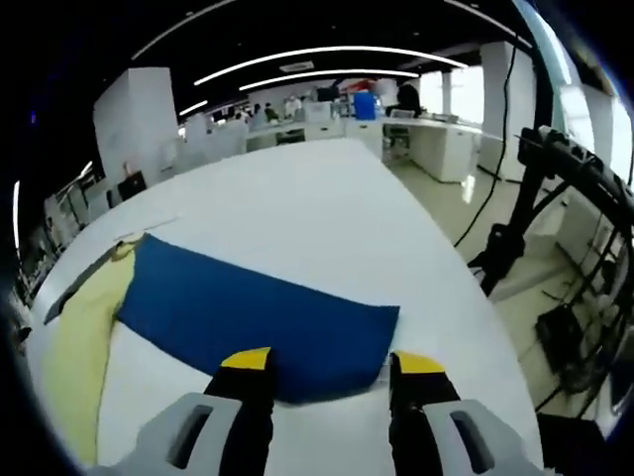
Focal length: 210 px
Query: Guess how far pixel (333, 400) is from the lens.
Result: 11 centimeters
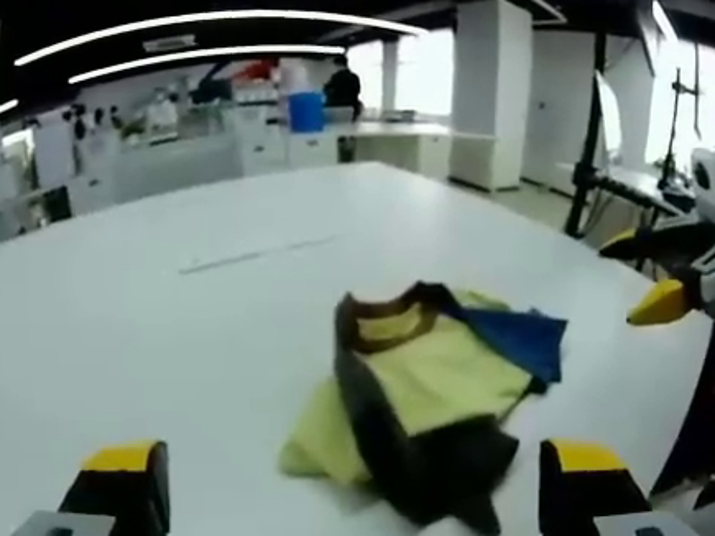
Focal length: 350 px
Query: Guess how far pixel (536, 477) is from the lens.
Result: 20 centimeters
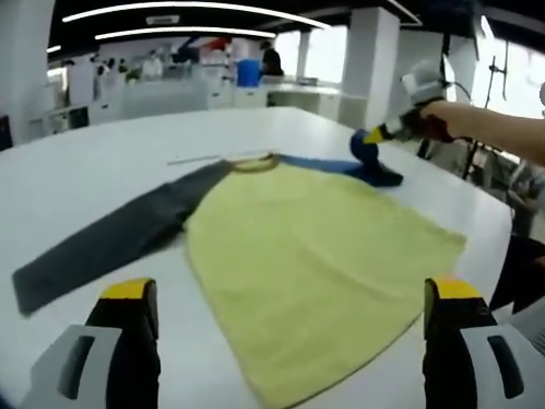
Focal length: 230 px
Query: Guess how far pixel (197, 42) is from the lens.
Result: 452 centimeters
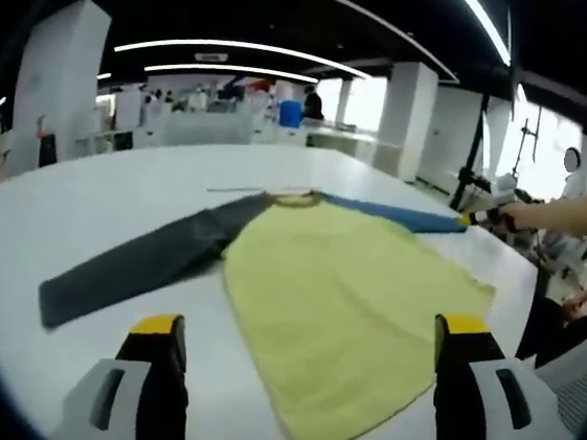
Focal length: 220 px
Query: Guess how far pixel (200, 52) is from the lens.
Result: 423 centimeters
